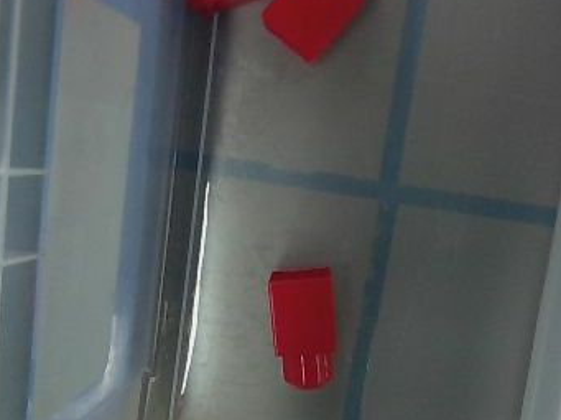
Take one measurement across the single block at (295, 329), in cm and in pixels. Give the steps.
Real span ≈ 3.1 cm
Endpoints: (273, 331), (337, 326)
Apparent span = √((337 − 273)² + (331 − 326)²) = 64 px
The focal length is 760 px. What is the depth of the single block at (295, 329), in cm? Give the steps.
Depth = focal length × real span / apparent span = 760 × 3.1 / 64 = 36.8 cm
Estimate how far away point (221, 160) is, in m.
0.390
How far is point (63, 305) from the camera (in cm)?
28.3
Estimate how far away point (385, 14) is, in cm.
37.5
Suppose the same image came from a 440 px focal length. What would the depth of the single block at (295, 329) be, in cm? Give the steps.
Depth = focal length × real span / apparent span = 440 × 3.1 / 64 = 21.3 cm
